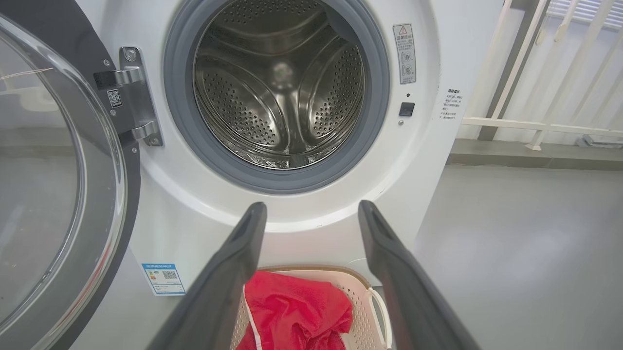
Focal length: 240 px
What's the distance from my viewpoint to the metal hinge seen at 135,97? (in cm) About 32.7 cm.
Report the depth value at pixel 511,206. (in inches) 45.7 in.
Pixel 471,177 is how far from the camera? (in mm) It's roughly 1316 mm from the lens.
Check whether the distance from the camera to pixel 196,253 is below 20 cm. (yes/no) no
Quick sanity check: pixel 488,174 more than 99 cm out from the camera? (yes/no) yes
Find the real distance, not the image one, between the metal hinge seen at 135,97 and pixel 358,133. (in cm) That's roughly 34.8 cm.
